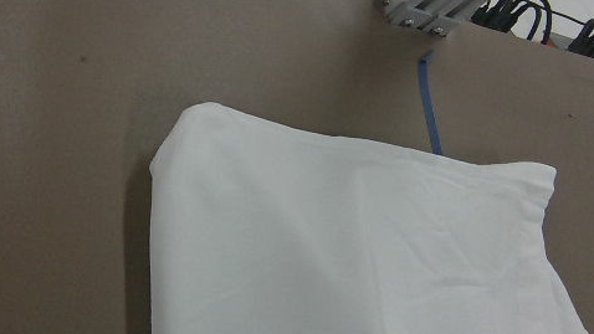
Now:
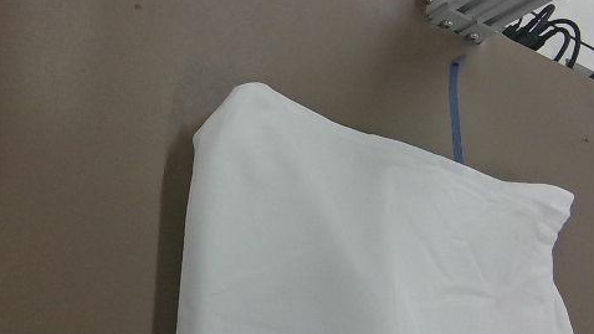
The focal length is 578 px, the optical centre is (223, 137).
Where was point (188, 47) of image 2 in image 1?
[136, 82]
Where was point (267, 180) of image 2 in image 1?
[231, 202]
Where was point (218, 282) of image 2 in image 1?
[189, 312]
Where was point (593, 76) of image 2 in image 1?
[571, 46]
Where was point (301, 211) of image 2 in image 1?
[270, 228]
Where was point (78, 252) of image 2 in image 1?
[42, 302]
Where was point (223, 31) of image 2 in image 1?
[170, 60]
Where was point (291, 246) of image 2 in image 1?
[263, 264]
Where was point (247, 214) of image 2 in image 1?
[214, 238]
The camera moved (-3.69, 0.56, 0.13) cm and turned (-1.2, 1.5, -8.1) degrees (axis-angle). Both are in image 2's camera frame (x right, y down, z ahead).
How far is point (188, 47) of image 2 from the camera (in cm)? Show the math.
Same point in image 1: (136, 82)
Lens distortion: small
With the camera's turn undone = (136, 82) rotated by (1.2, -1.5, 8.1) degrees = (130, 57)
Shift in x = 130 - 188 = -58 px
Pixels from centre = 130 - 223 = -93 px
Depth = (focal length × move right - pixels from centre × move ahead) / shift = (578 × (-3.69) - (-93) × 0.13) / (-58) = (-2132.82 - (-12.09)) / (-58) = -2120.73 / (-58) = 36.6 cm
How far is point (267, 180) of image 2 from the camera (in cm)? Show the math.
Same point in image 1: (231, 202)
Lens distortion: small
With the camera's turn undone = (231, 202) rotated by (1.2, -1.5, 8.1) degrees = (208, 189)
Shift in x = 208 - 267 = -59 px
Pixels from centre = 208 - 223 = -15 px
Depth = (focal length × move right - pixels from centre × move ahead) / shift = (578 × (-3.69) - (-15) × 0.13) / (-59) = (-2132.82 - (-1.95)) / (-59) = -2130.87 / (-59) = 36.1 cm
